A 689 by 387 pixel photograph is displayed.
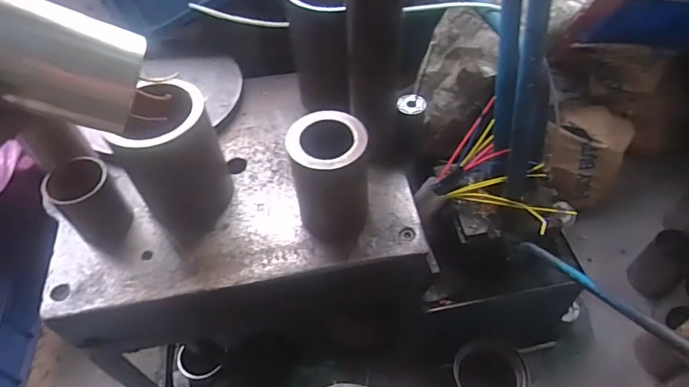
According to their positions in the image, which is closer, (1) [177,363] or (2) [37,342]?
(1) [177,363]

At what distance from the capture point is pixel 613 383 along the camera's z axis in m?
0.876

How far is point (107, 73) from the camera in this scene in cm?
40.7

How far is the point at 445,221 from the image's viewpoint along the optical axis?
28.84 inches

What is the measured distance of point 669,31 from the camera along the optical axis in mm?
1003

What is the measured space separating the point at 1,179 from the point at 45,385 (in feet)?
1.399

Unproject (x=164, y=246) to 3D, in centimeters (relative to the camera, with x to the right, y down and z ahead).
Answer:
(-22.4, 6.7, 60.9)

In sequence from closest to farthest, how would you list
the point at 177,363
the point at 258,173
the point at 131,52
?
1. the point at 131,52
2. the point at 258,173
3. the point at 177,363

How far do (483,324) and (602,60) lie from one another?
62.5 centimetres

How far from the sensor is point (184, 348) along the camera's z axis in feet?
2.881

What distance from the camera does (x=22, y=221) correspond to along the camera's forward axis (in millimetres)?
926

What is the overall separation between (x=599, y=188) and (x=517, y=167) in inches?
21.85

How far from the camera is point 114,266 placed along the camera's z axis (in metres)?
0.596

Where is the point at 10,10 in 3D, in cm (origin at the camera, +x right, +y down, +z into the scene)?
(-24.6, -13.5, 36.7)

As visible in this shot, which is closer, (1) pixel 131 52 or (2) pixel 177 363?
(1) pixel 131 52

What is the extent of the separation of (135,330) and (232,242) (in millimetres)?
192

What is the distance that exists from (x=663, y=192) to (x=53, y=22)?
50.68 inches

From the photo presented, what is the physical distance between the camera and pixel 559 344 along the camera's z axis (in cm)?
94.3

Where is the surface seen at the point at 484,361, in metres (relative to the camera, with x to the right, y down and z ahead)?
(0.238, 0.284, 0.792)

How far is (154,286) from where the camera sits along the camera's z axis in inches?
22.63

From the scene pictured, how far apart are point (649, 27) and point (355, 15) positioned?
0.794 meters

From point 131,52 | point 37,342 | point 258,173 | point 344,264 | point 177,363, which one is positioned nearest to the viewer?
point 131,52

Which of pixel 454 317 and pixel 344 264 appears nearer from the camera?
pixel 344 264
